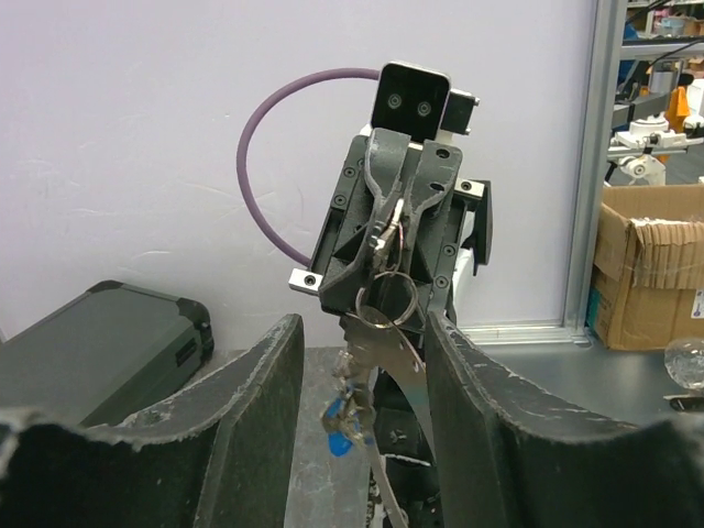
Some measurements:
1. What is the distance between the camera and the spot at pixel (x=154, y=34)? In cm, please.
62.9
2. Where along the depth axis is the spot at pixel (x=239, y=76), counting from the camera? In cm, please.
64.1
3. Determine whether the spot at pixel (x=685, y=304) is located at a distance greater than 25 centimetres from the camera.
Yes.
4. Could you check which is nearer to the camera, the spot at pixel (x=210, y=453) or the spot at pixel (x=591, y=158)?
spot at pixel (x=210, y=453)
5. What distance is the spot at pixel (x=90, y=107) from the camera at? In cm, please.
68.2
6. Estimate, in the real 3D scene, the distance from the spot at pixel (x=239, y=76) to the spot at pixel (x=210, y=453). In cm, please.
65.5
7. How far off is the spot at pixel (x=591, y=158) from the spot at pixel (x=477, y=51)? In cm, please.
20.8
